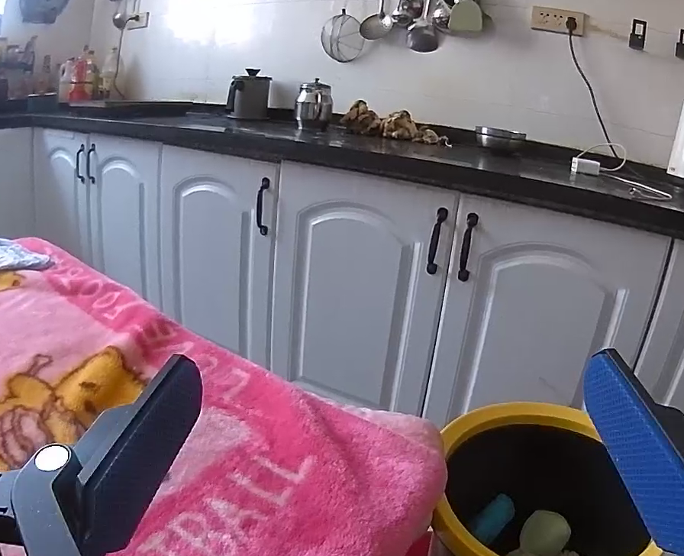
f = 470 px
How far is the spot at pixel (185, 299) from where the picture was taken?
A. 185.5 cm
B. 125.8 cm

B

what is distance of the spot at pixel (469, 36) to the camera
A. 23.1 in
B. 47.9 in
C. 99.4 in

B

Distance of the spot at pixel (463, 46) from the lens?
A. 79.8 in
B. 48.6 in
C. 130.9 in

B

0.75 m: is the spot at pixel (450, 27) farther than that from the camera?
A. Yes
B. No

A

